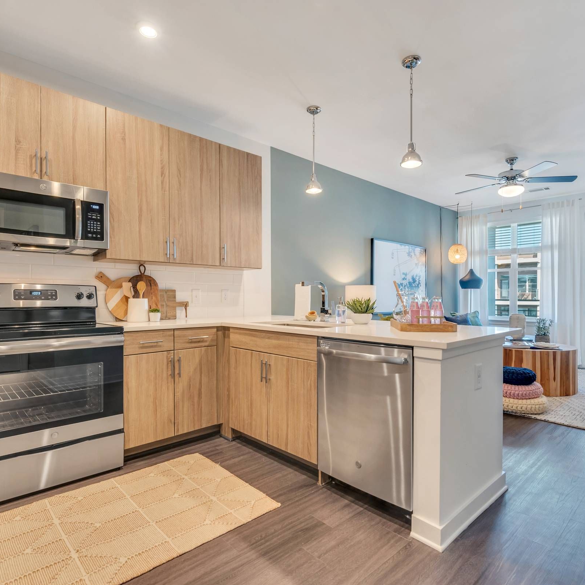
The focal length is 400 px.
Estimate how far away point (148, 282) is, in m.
3.203
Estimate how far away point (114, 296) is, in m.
3.041
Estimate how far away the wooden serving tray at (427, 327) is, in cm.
214.5
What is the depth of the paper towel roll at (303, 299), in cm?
349.2
